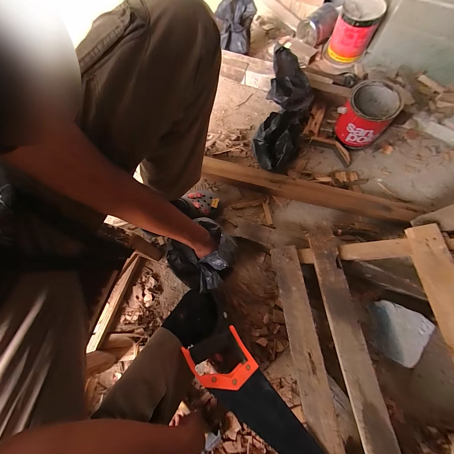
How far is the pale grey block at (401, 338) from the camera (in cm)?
57.2
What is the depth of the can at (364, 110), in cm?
74.8
